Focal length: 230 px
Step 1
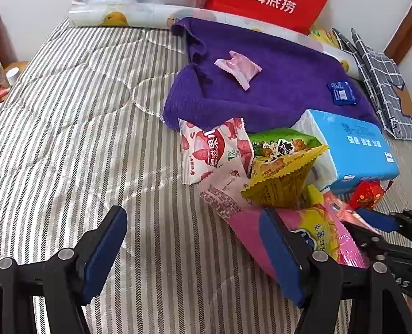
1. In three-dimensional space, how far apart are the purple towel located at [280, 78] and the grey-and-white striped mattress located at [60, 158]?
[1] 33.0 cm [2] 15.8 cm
[1]
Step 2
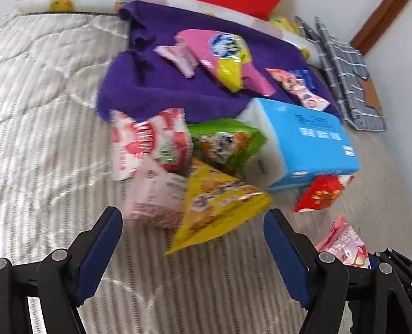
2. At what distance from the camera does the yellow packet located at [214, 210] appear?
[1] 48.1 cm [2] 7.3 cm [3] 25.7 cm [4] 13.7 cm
[4]
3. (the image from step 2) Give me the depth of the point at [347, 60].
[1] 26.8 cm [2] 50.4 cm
[2]
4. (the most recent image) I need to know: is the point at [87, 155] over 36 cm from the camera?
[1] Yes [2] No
[2]
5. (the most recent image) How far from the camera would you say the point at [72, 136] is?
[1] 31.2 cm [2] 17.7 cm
[2]
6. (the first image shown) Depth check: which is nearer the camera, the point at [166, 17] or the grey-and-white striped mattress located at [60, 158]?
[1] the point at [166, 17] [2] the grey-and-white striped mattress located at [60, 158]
[2]
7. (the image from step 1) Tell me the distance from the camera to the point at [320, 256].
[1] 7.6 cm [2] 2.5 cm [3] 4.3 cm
[1]
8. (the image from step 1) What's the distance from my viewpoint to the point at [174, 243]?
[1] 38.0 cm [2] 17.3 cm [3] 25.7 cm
[2]
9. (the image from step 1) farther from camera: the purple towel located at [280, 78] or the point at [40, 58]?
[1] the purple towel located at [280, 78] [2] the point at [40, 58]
[1]
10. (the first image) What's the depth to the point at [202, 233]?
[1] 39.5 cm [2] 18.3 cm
[2]
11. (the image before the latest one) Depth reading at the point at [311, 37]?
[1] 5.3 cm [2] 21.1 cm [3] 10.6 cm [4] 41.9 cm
[4]
